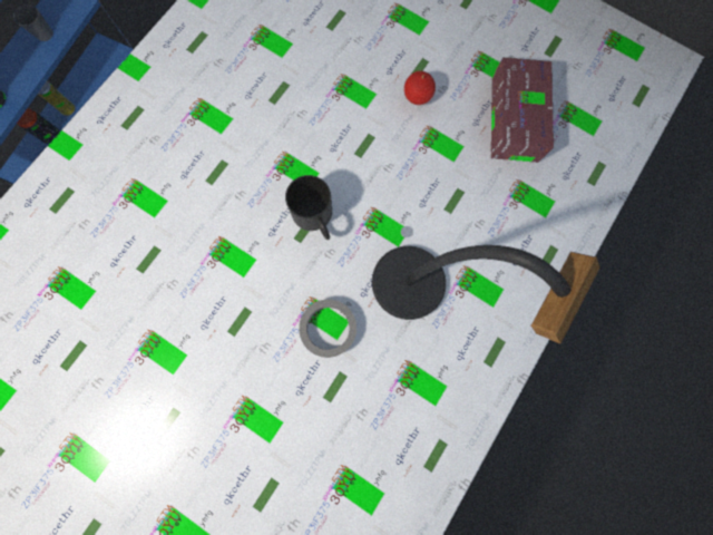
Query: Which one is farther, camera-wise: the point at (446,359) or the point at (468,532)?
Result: The point at (468,532)
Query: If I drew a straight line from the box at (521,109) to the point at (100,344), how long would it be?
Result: 888 mm
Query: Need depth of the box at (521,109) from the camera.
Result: 756 mm
